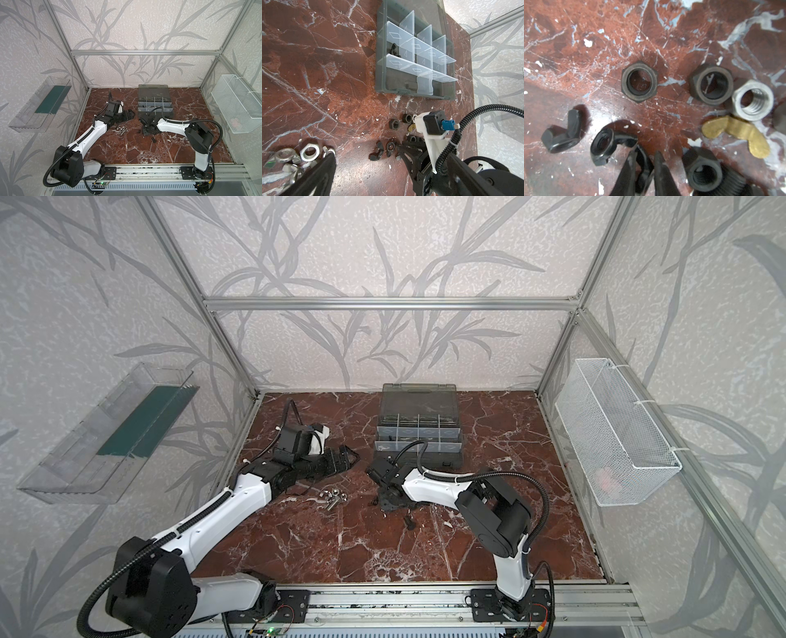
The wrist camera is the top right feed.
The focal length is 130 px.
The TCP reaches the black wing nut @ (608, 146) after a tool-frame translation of 2 centimetres to the left, 1 centimetre up and 0 centimetres back.
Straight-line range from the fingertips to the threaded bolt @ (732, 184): 6 centimetres.
